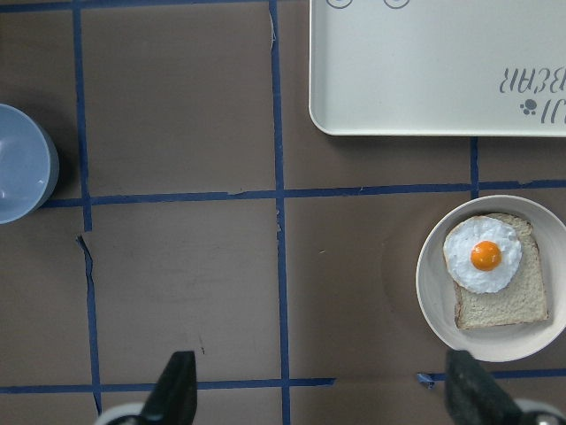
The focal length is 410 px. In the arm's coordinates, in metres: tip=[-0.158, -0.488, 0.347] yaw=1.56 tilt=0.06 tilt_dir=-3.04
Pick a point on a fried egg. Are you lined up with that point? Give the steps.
Fried egg: pixel (482, 247)
Spot straight below the gripper: (298, 248)
Offset right in the picture ≈ 0.215 m
Offset up in the picture ≈ 0.002 m
Picture right, in the arm's axes = (cos(yaw), sin(yaw)) = (cos(1.56), sin(1.56)) = (0.011, 1.000)
Picture up, in the arm's axes = (-sin(yaw), cos(yaw)) = (-1.000, 0.011)
Move = offset right * picture right + offset up * picture up = 0.215 * (0.011, 1.000) + 0.002 * (-1.000, 0.011) = (0.000, 0.215) m
Goal = tip + move = (-0.158, -0.488) + (0.000, 0.215) = (-0.158, -0.273) m
Distance to move = sqrt(0.000^2 + 0.215^2) = 0.215 m
Lined up (within 0.02 m)? 0.215 >= 0.02, so no
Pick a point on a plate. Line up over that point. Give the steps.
Plate: pixel (508, 343)
Spot straight below the gripper: (298, 248)
Offset right in the picture ≈ 0.257 m
Offset up in the picture ≈ -0.119 m
Picture right, in the arm's axes = (cos(yaw), sin(yaw)) = (cos(1.56), sin(1.56)) = (0.011, 1.000)
Picture up, in the arm's axes = (-sin(yaw), cos(yaw)) = (-1.000, 0.011)
Move = offset right * picture right + offset up * picture up = 0.257 * (0.011, 1.000) + (-0.119) * (-1.000, 0.011) = (0.122, 0.256) m
Goal = tip + move = (-0.158, -0.488) + (0.122, 0.256) = (-0.036, -0.232) m
Distance to move = sqrt(0.122^2 + 0.256^2) = 0.284 m
Lined up already (within 0.02 m)? 0.284 >= 0.02, so no
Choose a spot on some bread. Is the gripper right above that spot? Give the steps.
Bread: pixel (519, 303)
Spot straight below the gripper: (298, 248)
Offset right in the picture ≈ 0.267 m
Offset up in the picture ≈ -0.068 m
Picture right, in the arm's axes = (cos(yaw), sin(yaw)) = (cos(1.56), sin(1.56)) = (0.011, 1.000)
Picture up, in the arm's axes = (-sin(yaw), cos(yaw)) = (-1.000, 0.011)
Move = offset right * picture right + offset up * picture up = 0.267 * (0.011, 1.000) + (-0.068) * (-1.000, 0.011) = (0.071, 0.266) m
Goal = tip + move = (-0.158, -0.488) + (0.071, 0.266) = (-0.087, -0.222) m
Distance to move = sqrt(0.071^2 + 0.266^2) = 0.275 m
Lined up (within 0.02 m)? 0.275 >= 0.02, so no
